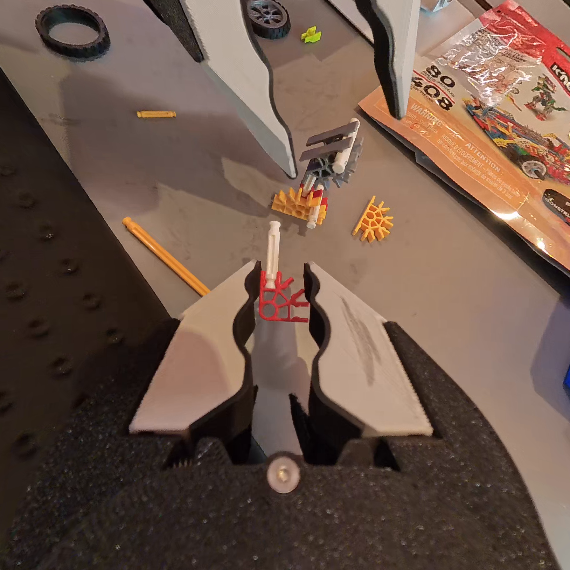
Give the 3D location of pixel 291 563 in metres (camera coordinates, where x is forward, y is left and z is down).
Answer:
(0.040, -0.001, 0.041)

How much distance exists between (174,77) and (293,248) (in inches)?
6.49

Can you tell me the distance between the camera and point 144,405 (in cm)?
6.6

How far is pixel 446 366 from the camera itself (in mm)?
188

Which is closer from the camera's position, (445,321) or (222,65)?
(222,65)

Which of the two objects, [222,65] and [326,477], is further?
[222,65]

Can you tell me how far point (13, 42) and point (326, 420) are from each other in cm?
31.3

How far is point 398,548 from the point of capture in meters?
0.041

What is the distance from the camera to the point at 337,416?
0.068m

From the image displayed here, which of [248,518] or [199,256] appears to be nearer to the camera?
[248,518]

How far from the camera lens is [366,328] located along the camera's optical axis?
0.091 meters

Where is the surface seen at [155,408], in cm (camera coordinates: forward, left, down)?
(6.6, 3.1, 2.9)

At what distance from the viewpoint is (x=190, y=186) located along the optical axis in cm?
19.4

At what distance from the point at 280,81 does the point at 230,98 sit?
0.513 feet

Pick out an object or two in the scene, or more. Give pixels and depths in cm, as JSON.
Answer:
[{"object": "white rod", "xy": [272, 245], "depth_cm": 13.5}, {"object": "short yellow rod", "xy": [156, 114], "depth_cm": 20.5}, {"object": "long yellow rod", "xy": [164, 253], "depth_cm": 16.8}, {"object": "red connector", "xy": [282, 300], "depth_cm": 14.1}, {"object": "loose yellow connector", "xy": [373, 222], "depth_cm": 20.9}, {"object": "tyre", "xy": [71, 33], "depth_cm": 21.6}]

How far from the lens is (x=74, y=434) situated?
0.198ft

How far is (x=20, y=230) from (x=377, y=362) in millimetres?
177

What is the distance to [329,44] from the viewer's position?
0.909 ft
